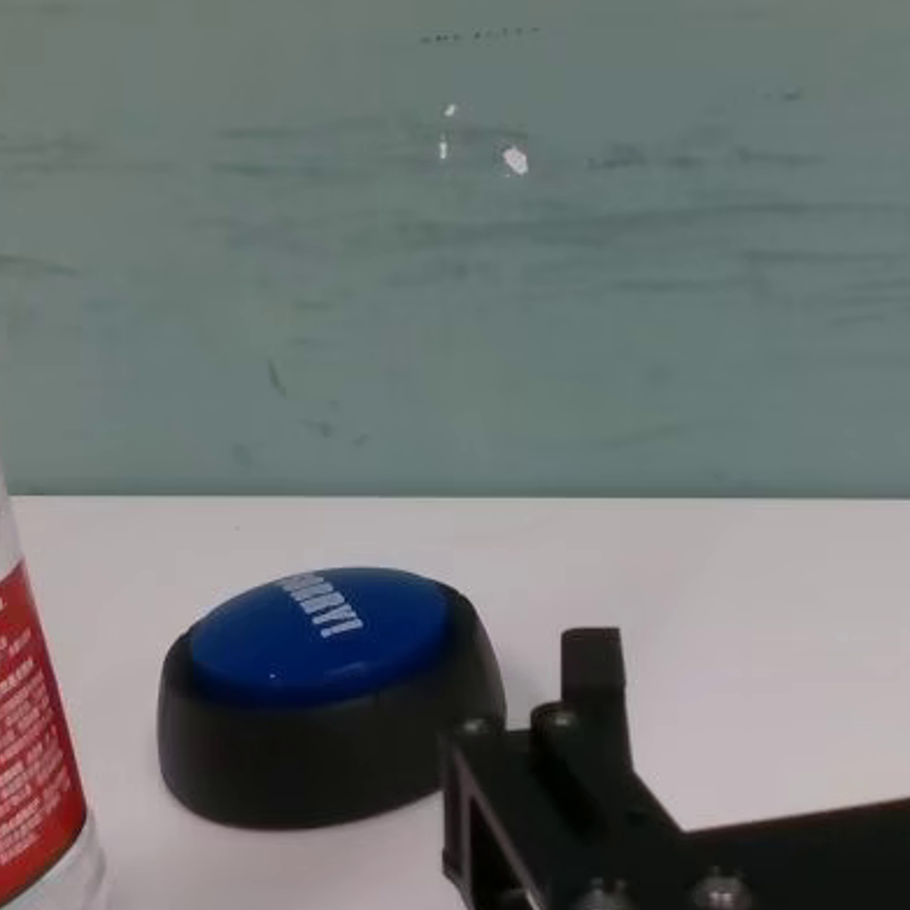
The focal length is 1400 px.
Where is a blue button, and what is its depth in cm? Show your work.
Location: (320, 636)
Edge pixels: (194, 658), (446, 616)
Apparent size = √((446 − 194)² + (658 − 616)²) = 255 px
Real size ≈ 6.2 cm
Depth = focal length × real size ÷ apparent size = 1400 × 6.2 ÷ 255 = 34.0 cm
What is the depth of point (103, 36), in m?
0.511
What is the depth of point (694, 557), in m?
0.456
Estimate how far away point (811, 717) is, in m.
0.354
